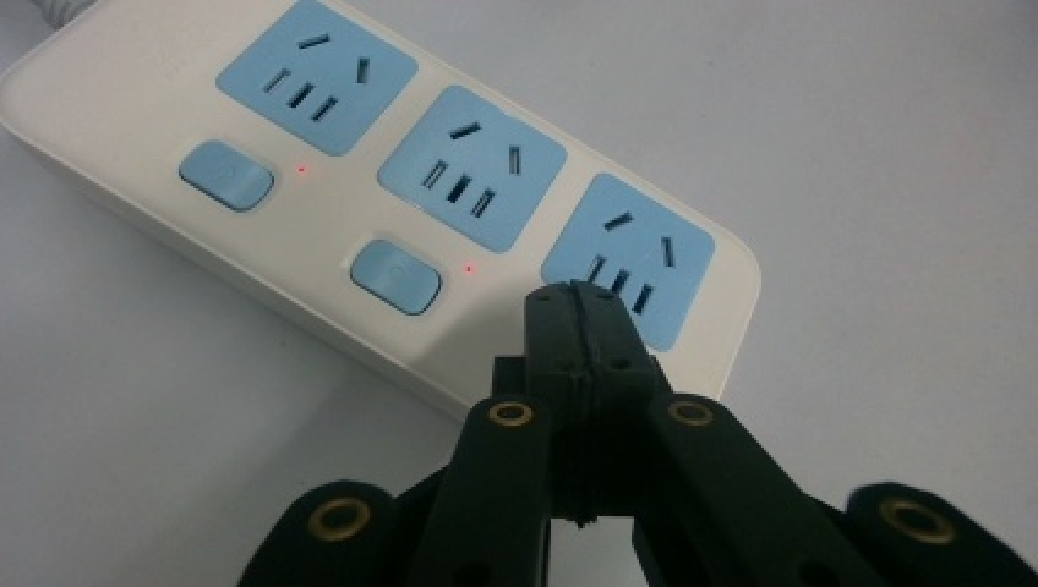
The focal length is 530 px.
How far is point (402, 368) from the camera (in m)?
0.11
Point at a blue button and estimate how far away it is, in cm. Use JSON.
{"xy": [221, 172], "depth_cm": 11.2}
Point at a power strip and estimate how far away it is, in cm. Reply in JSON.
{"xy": [319, 160], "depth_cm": 11.7}
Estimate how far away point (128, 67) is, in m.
0.12
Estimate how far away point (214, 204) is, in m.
0.11
